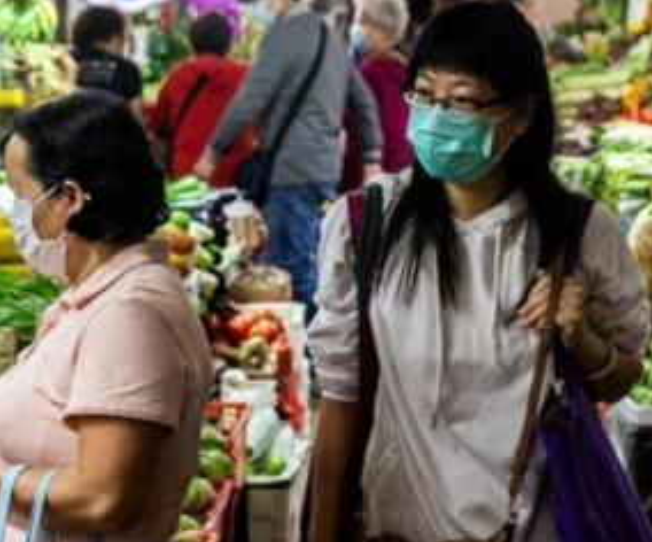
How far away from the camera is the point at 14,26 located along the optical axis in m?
11.8

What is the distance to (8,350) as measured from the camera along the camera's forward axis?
14.8 feet

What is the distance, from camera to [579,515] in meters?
3.18

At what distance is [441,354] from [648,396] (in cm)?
403

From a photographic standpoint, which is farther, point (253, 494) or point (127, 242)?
point (253, 494)

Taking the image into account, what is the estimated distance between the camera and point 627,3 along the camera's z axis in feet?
72.4

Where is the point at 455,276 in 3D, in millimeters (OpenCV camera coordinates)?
(218, 10, 3285)

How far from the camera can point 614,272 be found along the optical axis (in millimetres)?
3324

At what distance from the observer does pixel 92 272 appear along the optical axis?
3.26 meters

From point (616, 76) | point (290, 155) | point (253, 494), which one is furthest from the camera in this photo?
point (616, 76)

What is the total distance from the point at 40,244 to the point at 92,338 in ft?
0.83

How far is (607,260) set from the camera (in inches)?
131

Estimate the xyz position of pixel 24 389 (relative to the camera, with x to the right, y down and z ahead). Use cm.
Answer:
(-49, 19, 322)

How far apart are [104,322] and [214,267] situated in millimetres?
4995

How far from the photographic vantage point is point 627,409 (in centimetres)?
717

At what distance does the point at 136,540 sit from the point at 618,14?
778 inches

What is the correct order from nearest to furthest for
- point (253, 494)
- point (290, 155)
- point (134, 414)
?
point (134, 414)
point (253, 494)
point (290, 155)

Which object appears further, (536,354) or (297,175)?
(297,175)

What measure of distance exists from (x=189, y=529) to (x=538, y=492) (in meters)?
1.89

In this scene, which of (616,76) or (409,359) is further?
(616,76)

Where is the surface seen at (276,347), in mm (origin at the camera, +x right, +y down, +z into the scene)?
(-190, 298, 7580)

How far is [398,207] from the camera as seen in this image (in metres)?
3.36

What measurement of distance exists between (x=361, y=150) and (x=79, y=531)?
7.84m
